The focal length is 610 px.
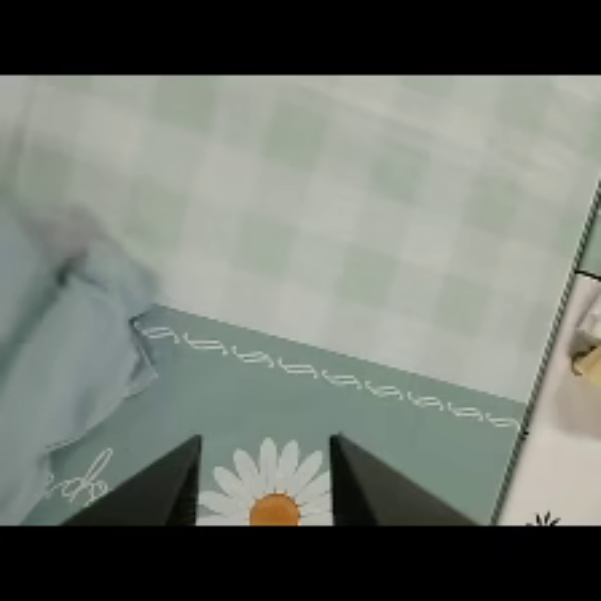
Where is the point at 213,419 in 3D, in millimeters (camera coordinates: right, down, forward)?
(-35, 64, 458)

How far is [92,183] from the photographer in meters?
0.419

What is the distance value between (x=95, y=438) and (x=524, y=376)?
34.4 cm

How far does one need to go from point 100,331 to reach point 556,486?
40.0 cm

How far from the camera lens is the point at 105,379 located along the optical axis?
43.8cm

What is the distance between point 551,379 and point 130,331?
0.345 metres

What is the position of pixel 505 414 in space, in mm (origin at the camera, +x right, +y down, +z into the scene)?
(202, 66, 508)

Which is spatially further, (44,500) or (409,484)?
(44,500)

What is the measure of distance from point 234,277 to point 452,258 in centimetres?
17.1

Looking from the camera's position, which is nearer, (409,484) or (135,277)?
(409,484)

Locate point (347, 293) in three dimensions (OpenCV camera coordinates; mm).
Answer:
(66, -31, 466)

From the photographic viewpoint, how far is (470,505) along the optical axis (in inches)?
20.23

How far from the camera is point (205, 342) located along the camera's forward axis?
0.450 m

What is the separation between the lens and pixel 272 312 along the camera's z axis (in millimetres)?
457

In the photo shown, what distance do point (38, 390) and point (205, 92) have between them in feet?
0.777

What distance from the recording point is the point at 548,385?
51.2cm

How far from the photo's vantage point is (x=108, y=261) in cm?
42.8

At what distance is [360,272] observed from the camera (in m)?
0.466

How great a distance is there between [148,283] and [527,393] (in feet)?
1.050

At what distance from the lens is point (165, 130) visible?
0.424 m

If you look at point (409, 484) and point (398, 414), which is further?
point (398, 414)
